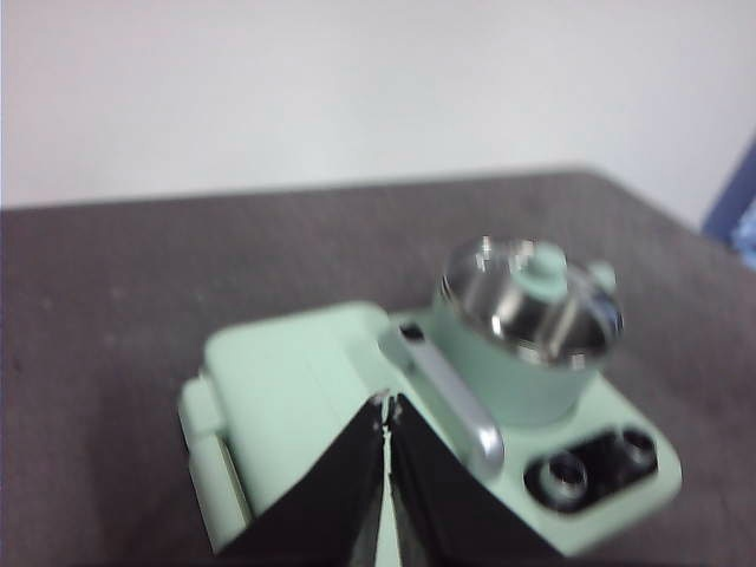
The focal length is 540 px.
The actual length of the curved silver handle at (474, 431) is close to 0.13 m.
